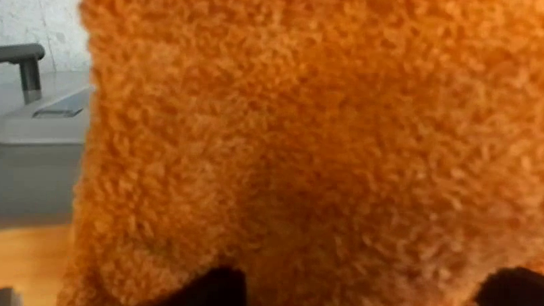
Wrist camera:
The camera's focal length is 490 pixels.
**What is the distance between the point at (450, 174) and the point at (489, 209), measured point to point, in centimetres?**
I get 1.2 centimetres.

**how far is the point at (22, 64) from the point at (509, 38) in real life
[centimetres]**
Straight line: 39.8 centimetres.

**Is the gap between the camera and the point at (509, 38) smaller than 13 centimetres?**
Yes

